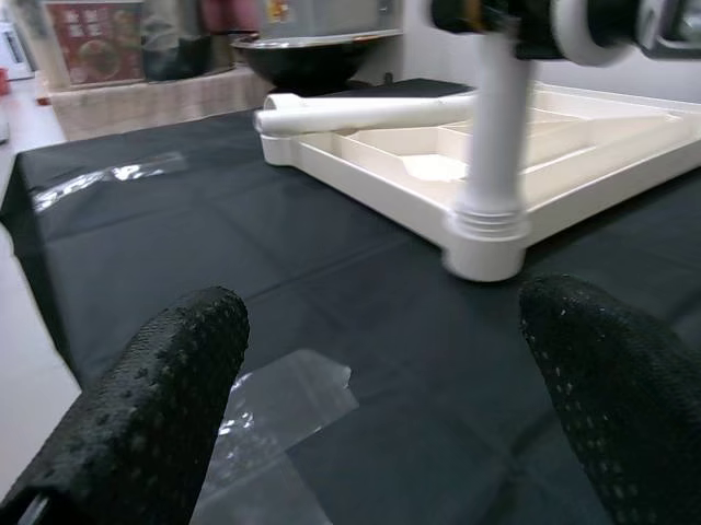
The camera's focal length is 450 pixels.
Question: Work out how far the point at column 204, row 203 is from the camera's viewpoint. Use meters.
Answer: roughly 0.416 meters

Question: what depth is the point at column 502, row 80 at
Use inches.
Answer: roughly 9.4 inches

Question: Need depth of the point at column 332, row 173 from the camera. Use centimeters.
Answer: roughly 42.1 centimeters

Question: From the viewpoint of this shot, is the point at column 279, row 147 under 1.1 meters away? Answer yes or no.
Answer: yes

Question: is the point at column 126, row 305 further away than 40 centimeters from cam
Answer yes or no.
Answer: no

